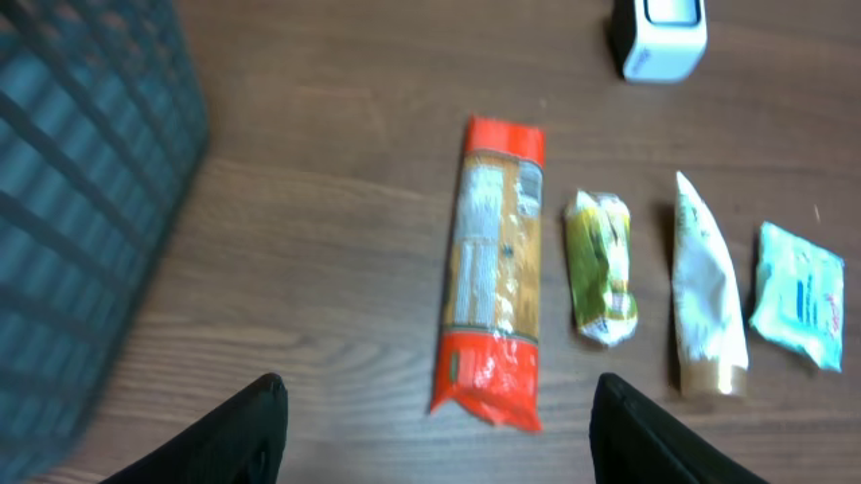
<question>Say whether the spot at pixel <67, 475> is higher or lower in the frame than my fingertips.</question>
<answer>Lower</answer>
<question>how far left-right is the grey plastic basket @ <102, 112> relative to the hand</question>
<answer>Left 19.5 cm</answer>
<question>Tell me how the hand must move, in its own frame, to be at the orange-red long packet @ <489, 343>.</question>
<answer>Right 4.6 cm; down 15.3 cm; forward 20.8 cm</answer>
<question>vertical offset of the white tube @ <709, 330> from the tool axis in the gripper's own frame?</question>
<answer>Down 15.7 cm</answer>
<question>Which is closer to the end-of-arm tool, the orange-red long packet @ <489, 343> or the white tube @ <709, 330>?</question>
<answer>The orange-red long packet</answer>
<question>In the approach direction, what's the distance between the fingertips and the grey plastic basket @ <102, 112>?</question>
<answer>Approx. 19.4 cm</answer>
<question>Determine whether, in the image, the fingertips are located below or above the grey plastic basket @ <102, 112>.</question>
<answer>Below</answer>
